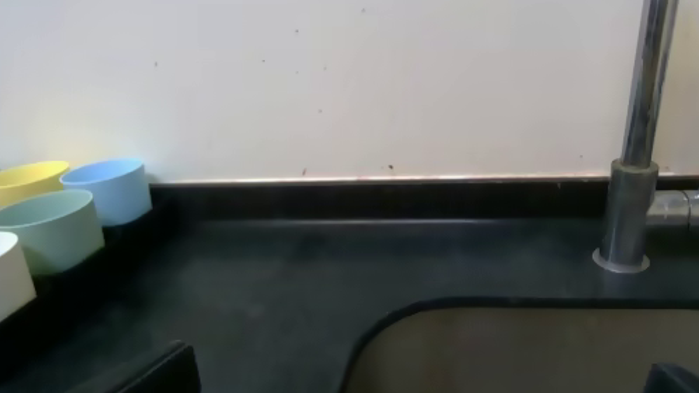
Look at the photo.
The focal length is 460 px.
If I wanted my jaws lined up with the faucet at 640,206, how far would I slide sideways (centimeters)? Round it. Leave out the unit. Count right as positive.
+18
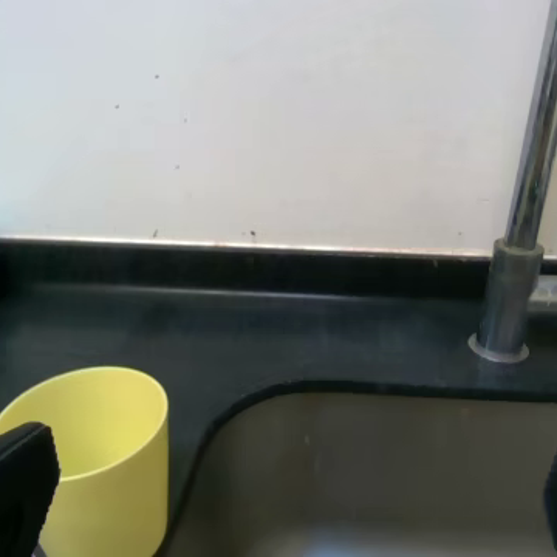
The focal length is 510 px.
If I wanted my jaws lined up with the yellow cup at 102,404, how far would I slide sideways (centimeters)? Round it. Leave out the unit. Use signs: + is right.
-11
